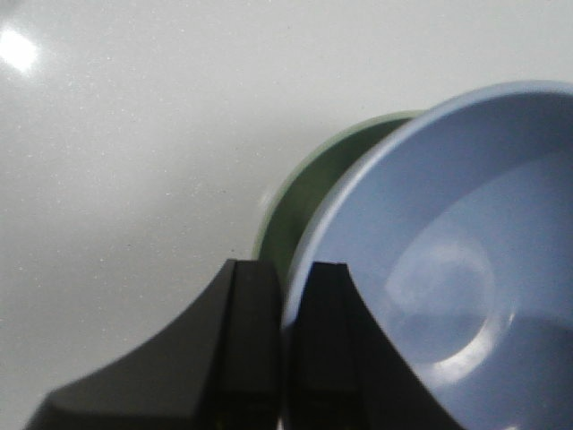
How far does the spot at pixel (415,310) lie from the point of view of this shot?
around 6 inches
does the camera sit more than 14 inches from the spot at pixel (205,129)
no
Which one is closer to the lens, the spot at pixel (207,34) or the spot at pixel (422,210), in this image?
the spot at pixel (422,210)
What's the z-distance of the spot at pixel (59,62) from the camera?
around 8 inches
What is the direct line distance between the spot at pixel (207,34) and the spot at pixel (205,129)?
around 2 inches
